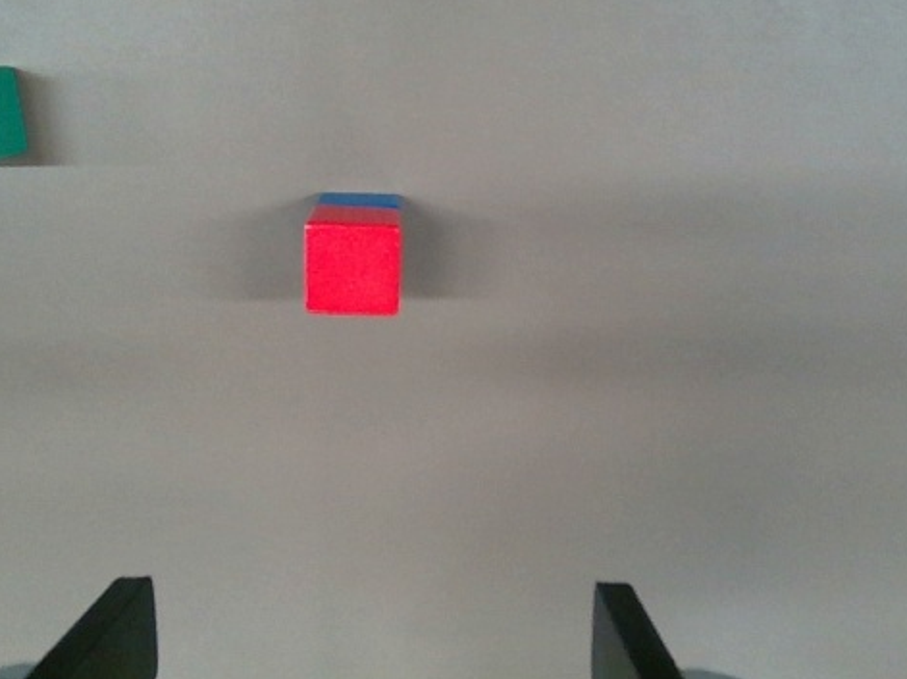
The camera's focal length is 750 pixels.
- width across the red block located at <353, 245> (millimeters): 48
